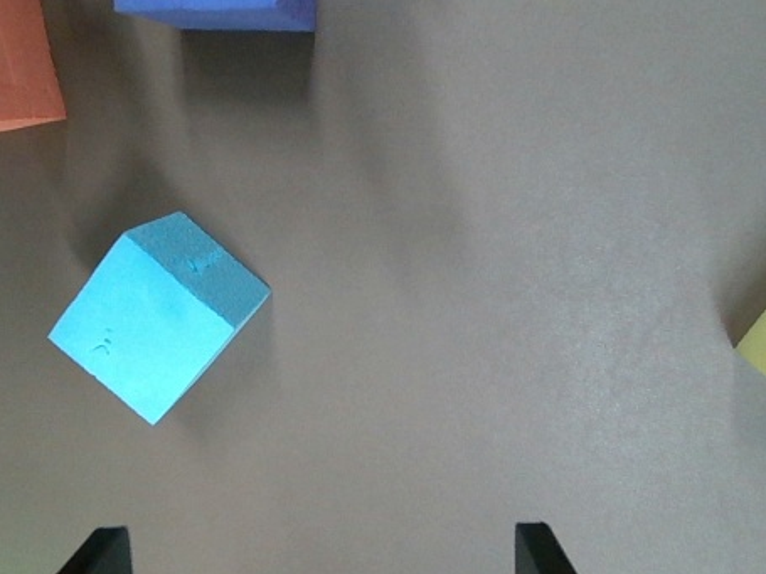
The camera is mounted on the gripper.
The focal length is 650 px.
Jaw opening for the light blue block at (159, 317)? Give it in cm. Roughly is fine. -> 8
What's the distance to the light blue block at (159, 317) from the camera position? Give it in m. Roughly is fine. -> 0.26
